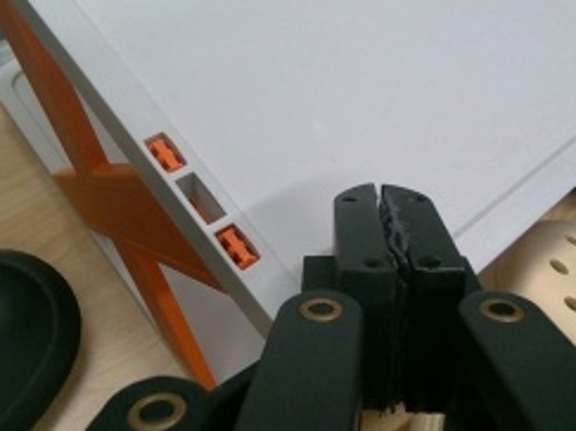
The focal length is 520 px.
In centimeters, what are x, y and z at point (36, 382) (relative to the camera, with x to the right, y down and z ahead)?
(-10.5, 7.0, 22.2)

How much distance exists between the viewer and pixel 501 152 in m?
0.130

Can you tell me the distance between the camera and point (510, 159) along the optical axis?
0.427 feet

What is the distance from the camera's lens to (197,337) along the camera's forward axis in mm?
257

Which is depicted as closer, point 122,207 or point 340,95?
point 340,95

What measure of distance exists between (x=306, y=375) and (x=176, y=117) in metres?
0.075

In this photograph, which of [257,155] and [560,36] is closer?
[257,155]

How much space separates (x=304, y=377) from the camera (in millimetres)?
61

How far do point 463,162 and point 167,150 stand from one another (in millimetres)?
71

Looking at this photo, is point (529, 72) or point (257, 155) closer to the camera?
point (257, 155)

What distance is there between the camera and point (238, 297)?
0.108 m

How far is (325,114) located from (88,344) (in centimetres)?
19.0

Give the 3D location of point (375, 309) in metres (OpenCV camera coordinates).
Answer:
(0.014, 0.015, 0.079)

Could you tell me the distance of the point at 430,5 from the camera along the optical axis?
0.495ft

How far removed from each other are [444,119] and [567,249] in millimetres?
158

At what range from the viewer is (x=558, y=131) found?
13.7 cm

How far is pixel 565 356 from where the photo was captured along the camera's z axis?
0.061m
